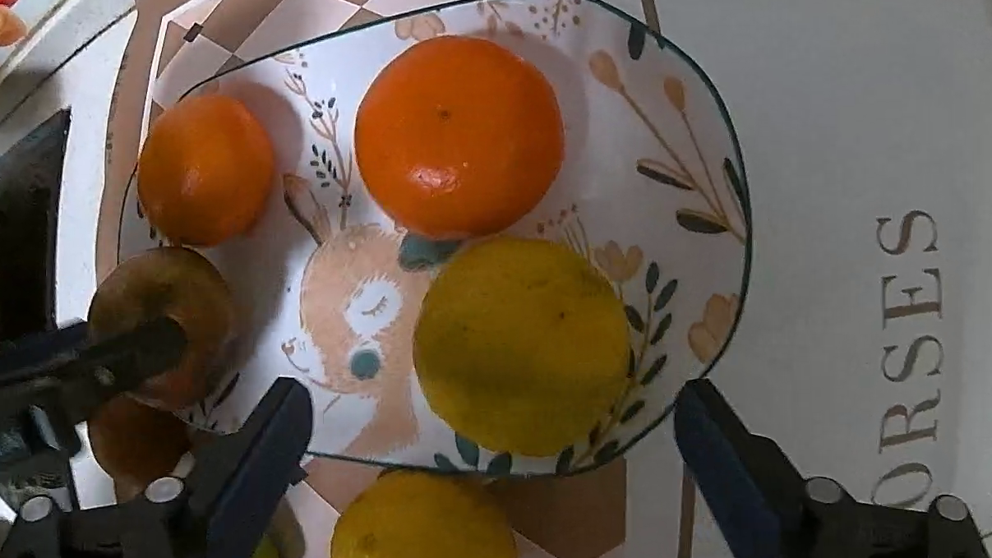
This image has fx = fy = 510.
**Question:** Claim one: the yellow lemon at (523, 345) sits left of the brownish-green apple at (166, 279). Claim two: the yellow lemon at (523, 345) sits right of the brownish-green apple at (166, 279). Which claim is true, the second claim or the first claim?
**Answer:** the second claim

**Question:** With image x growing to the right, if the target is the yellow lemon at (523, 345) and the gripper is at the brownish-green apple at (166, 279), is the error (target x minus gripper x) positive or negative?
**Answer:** positive

